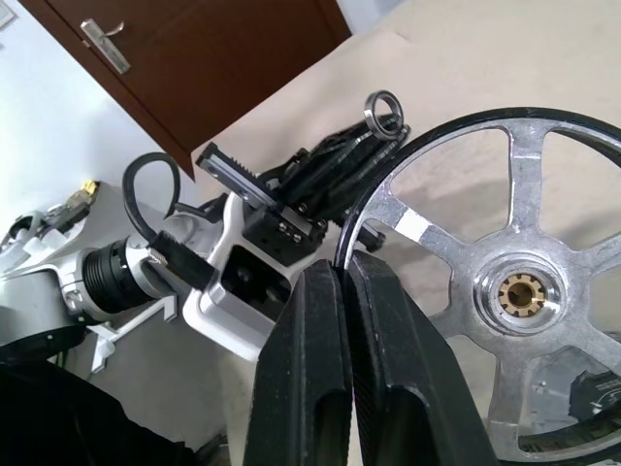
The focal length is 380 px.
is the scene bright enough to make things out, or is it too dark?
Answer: bright enough, clearly lit
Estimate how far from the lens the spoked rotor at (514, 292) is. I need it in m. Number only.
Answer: 0.095
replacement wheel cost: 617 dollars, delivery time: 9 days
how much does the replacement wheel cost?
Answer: the replacement wheel costs 617 dollars.
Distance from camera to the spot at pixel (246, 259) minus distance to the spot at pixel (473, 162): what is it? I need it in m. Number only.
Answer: -0.127
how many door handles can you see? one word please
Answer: one
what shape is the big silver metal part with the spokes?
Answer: round, like a wheel
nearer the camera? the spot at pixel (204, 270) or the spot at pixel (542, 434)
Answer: spot at pixel (542, 434)
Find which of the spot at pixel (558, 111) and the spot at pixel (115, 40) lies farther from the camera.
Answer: spot at pixel (115, 40)
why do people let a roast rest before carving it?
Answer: resting lets the juices settle back into the meat so it stays moist when sliced.
